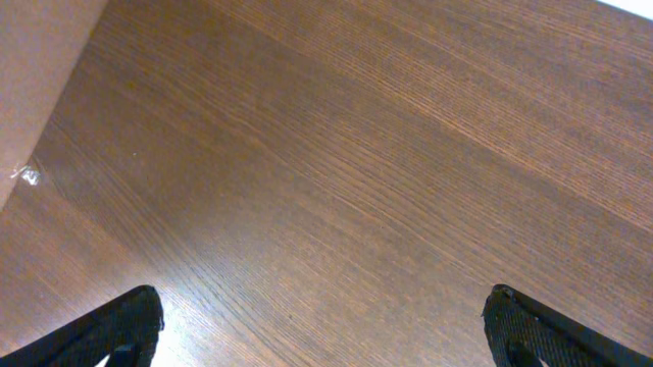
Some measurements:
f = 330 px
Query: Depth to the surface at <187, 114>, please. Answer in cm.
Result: 35.9
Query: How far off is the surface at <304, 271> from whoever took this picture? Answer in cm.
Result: 31.9
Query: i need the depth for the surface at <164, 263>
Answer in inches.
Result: 14.0
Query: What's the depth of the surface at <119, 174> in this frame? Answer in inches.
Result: 14.7
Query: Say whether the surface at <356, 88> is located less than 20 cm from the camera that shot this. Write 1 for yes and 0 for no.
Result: 0
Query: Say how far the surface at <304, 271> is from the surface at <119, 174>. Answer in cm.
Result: 24.0
